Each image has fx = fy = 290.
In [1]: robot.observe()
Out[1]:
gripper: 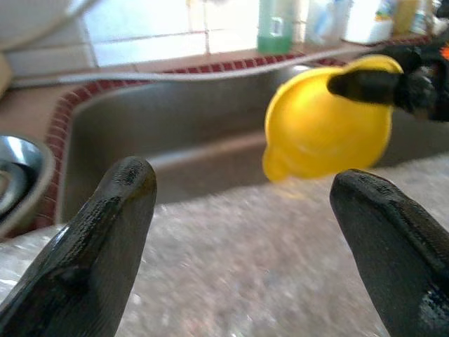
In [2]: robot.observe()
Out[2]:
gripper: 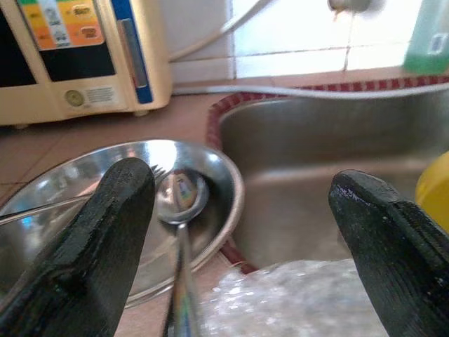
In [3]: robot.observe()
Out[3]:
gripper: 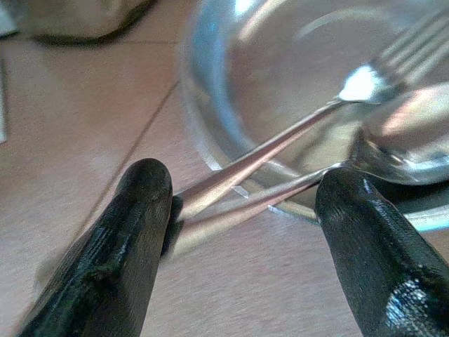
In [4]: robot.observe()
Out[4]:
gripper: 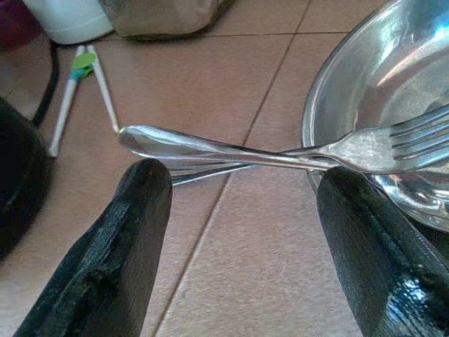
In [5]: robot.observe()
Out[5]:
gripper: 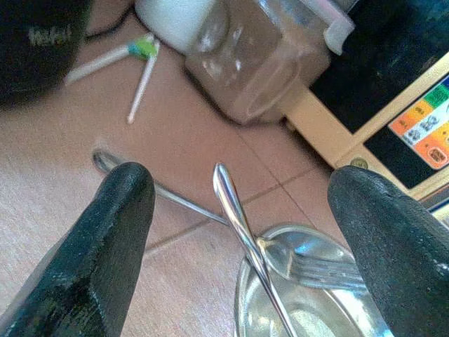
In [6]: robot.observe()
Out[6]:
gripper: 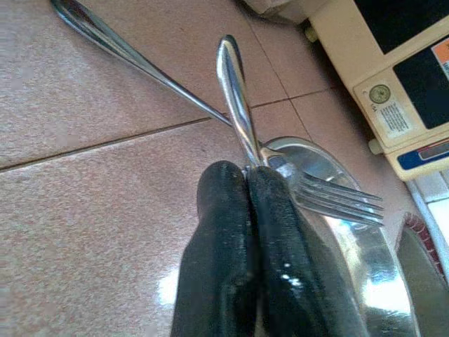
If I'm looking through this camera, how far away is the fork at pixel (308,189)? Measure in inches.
5.7 in
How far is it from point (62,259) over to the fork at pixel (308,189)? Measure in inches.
4.4 in
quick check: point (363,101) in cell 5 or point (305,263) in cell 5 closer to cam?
point (305,263) in cell 5
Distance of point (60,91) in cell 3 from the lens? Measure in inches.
9.2 in
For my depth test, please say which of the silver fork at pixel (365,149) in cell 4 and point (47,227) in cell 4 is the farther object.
point (47,227) in cell 4
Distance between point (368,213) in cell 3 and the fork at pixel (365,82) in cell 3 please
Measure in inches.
3.5 in
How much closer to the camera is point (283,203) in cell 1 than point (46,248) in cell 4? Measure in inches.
1.1 in
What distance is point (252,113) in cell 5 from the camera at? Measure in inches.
11.8 in
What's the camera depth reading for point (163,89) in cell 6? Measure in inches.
6.1 in
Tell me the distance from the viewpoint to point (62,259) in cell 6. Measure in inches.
3.9 in
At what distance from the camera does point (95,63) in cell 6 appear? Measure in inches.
5.2 in
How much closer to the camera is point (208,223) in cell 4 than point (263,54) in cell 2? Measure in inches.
12.2 in
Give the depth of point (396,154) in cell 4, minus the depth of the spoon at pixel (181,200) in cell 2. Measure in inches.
-3.2 in
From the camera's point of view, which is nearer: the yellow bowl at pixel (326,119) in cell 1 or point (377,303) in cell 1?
point (377,303) in cell 1
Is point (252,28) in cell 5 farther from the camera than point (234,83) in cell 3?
yes
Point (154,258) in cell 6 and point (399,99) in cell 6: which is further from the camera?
point (399,99) in cell 6
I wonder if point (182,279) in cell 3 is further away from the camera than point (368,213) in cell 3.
yes
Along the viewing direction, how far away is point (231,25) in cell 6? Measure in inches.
9.1 in
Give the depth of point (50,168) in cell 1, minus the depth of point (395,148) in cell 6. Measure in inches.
-4.3 in
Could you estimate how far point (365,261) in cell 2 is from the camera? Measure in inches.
3.2 in
